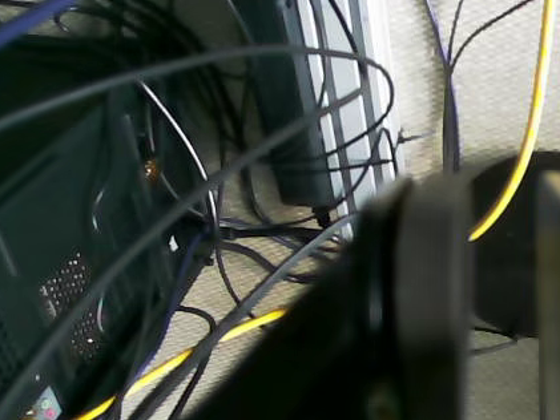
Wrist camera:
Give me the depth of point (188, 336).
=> Point (188, 336) sits about 35.9 inches away.
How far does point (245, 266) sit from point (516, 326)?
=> I'd say 12.0 inches.
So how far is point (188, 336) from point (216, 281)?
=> Straight line: 3.5 inches.
